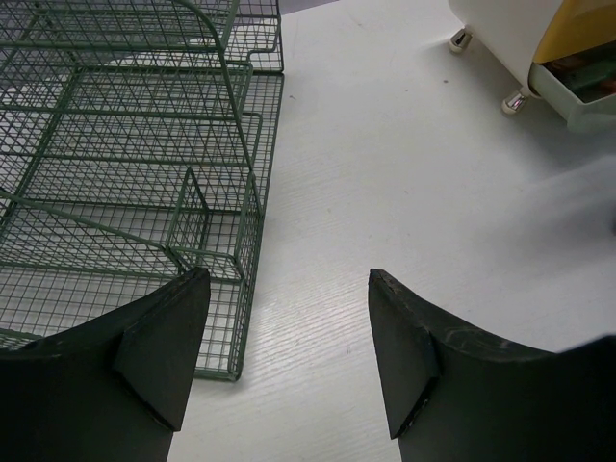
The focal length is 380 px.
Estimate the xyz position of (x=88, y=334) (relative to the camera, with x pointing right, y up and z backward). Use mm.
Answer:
(-46, -22, -81)

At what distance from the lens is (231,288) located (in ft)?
1.27

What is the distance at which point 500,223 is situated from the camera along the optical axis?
0.41m

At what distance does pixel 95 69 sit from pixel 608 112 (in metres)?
0.64

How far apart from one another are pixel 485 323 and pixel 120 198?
1.371 ft

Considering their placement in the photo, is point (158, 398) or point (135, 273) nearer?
point (158, 398)

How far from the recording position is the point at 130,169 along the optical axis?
457 millimetres

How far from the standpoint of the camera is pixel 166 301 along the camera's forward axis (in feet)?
0.35

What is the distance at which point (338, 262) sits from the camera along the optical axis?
39.5 centimetres

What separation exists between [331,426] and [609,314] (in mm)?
285

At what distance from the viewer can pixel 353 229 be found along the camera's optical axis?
0.41m

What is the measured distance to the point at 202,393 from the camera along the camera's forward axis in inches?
13.60

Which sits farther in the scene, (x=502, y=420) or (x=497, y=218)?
(x=497, y=218)

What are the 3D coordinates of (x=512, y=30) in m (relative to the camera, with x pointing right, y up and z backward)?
(0.219, 0.211, -0.386)

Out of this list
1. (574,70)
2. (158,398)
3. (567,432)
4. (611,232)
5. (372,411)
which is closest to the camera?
(567,432)

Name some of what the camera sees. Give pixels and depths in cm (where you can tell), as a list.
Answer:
- drawer box [511,38]: 39.3 cm
- wire cage [116,154]

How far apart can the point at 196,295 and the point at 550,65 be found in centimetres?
45.3

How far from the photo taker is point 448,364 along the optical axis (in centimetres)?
6.8
